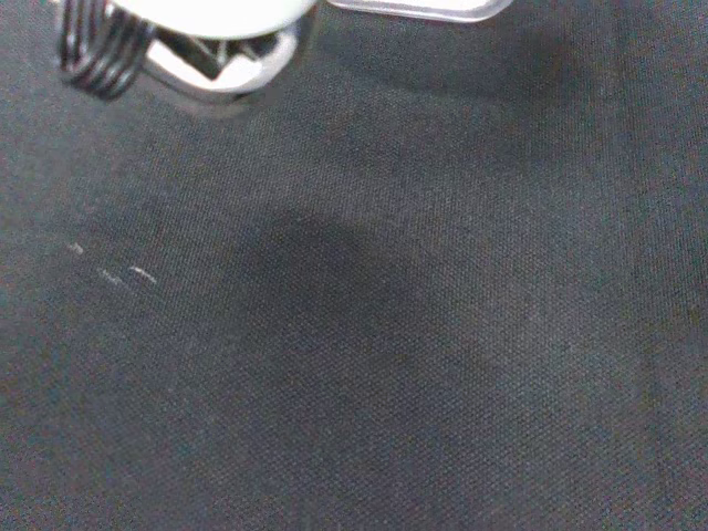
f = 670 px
Prompt: Give me the depth of the spot at pixel 209,428.
Response: 121 millimeters

Prompt: Compute the norm of the vector from the spot at pixel 467,276 to the spot at pixel 360,357.
Response: 28 millimeters

Prompt: The spot at pixel 520,290 is how far from the camera?
Response: 135 millimeters

Prompt: distance from camera to the spot at pixel 556,250?
Response: 139 millimeters

Prompt: Say how far the spot at pixel 556,250 is from the spot at pixel 689,468.
Response: 47 millimeters

